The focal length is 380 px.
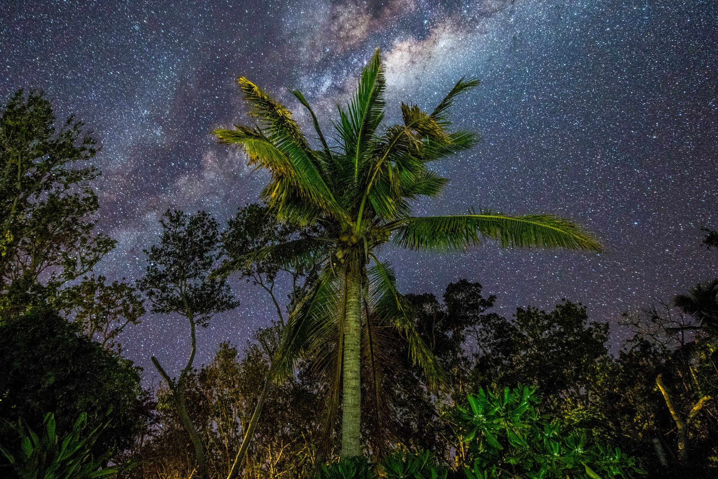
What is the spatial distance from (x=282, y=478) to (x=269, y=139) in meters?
15.2

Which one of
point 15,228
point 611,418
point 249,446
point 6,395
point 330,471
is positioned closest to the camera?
point 330,471

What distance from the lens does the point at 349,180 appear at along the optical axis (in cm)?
765

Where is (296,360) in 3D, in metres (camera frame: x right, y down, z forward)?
(-1.41, 2.65, 8.50)

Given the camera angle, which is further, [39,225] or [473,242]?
[39,225]

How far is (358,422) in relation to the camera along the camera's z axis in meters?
6.45

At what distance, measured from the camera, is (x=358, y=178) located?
294 inches

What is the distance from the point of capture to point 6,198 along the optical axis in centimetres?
949

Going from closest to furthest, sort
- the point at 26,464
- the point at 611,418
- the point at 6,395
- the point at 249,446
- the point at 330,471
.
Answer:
the point at 330,471 → the point at 26,464 → the point at 6,395 → the point at 611,418 → the point at 249,446

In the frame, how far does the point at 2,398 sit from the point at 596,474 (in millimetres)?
8273

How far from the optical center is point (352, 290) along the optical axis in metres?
7.34

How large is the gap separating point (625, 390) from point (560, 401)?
2445 millimetres

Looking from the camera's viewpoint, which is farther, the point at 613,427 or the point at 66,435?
the point at 613,427

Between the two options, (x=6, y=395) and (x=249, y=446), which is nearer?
(x=6, y=395)

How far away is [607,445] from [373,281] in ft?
18.2

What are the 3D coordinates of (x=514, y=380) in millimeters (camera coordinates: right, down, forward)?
(5953, 5389, 15361)

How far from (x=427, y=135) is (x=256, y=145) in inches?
124

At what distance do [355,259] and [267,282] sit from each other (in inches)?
324

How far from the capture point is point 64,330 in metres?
7.02

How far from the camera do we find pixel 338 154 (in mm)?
7952

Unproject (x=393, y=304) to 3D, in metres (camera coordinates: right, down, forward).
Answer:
(0.74, 1.40, 8.51)

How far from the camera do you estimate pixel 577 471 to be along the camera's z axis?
293 centimetres

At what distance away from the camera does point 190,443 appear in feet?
57.4
